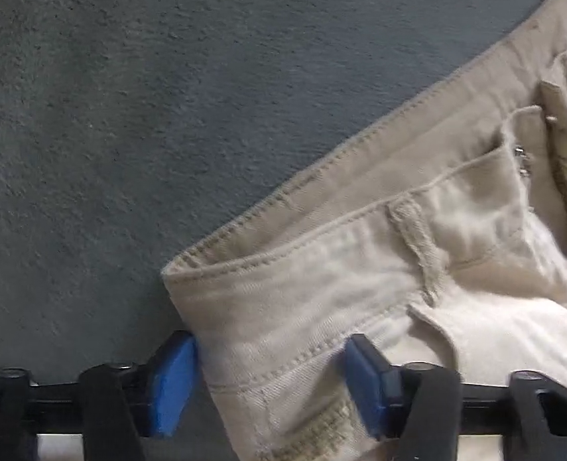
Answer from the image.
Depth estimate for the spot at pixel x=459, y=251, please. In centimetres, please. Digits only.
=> 18.0
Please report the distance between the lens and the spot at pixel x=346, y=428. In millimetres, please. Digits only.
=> 152
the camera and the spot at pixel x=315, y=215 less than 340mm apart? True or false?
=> True
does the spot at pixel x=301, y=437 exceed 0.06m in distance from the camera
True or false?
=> True
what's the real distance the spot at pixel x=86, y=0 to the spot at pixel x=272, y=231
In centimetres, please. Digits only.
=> 8.8
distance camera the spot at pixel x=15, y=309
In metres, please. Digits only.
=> 0.119
